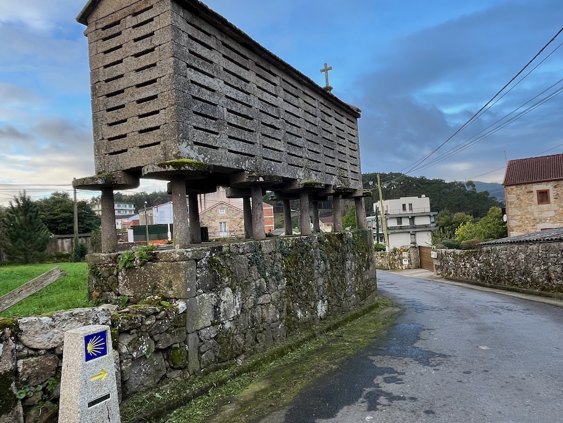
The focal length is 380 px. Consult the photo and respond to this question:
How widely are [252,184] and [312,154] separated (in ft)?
9.57

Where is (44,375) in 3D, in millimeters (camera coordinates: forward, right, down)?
(3655, -2216, 1537)

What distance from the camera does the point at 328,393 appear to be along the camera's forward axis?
5.14 m

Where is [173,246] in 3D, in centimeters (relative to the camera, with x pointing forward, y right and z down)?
(624, -174, 57)

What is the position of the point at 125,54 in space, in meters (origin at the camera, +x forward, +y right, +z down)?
(6.33, -2.54, -2.56)

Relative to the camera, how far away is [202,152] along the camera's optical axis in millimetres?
6089

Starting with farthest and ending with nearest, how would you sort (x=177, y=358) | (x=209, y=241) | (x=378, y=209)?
(x=378, y=209) > (x=209, y=241) > (x=177, y=358)

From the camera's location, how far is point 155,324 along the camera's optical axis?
489 cm

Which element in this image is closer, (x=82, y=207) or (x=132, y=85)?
(x=132, y=85)

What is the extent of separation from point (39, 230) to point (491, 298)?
84.5 ft

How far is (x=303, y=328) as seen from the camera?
8.28 metres

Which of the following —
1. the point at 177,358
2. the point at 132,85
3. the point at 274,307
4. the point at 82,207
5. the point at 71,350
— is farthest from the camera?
the point at 82,207

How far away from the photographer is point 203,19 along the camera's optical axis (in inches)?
258

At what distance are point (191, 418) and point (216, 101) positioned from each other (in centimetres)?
481

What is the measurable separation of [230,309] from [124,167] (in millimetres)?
2828

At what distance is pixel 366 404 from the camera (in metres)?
4.73

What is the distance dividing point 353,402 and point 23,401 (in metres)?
3.57

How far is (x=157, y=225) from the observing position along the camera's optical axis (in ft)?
128

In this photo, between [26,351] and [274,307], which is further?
[274,307]

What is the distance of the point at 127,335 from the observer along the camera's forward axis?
4.45 m

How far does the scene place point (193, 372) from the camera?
5350mm

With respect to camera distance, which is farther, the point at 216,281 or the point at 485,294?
the point at 485,294

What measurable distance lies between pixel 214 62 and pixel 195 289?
3.90 meters
